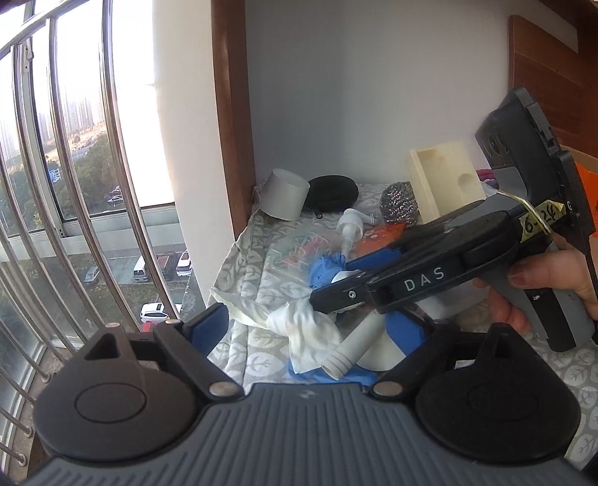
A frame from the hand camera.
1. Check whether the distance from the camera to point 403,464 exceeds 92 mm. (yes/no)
no
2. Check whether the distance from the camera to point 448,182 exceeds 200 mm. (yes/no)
yes
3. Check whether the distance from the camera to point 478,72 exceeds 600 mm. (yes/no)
no
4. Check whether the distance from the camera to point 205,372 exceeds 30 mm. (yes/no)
yes
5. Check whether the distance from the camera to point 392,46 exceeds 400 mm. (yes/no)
no
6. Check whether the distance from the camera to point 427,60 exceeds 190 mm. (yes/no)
yes
